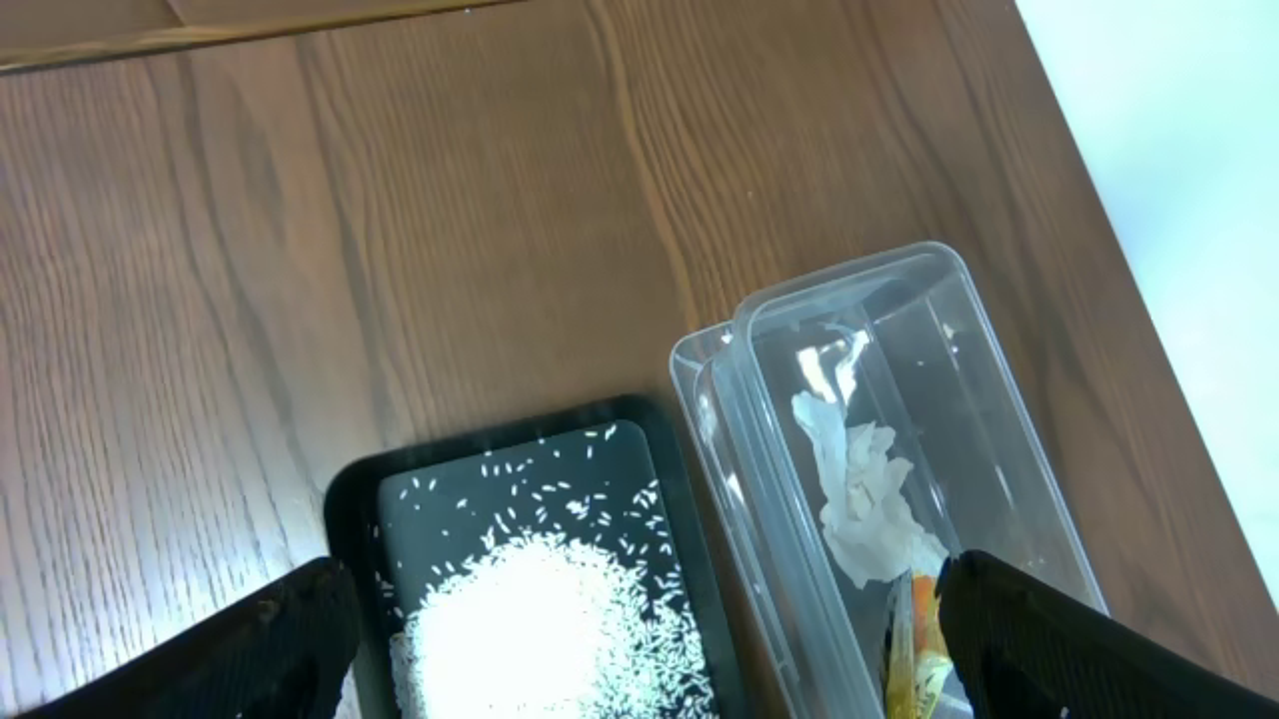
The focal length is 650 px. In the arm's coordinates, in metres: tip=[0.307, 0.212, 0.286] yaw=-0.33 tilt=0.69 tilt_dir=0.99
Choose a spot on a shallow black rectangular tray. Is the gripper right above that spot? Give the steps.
Shallow black rectangular tray: pixel (362, 498)
Going straight down, the gripper lands at: (535, 520)
Gap right in the picture ~ -0.097 m
Gap up in the picture ~ 0.011 m
Picture right, in the arm's axes = (cos(yaw), sin(yaw)) = (cos(-0.33), sin(-0.33)) = (0.946, -0.324)
Picture up, in the arm's axes = (-sin(yaw), cos(yaw)) = (0.324, 0.946)
Move = gap right * picture right + gap up * picture up = -0.097 * (0.946, -0.324) + 0.011 * (0.324, 0.946) = (-0.088, 0.042) m
Goal = tip + move = (0.307, 0.212) + (-0.088, 0.042) = (0.219, 0.254) m
Distance to move = sqrt((-0.088)**2 + 0.042**2) = 0.098 m
Lined up (within 0.02 m)? 0.098 >= 0.02, so no
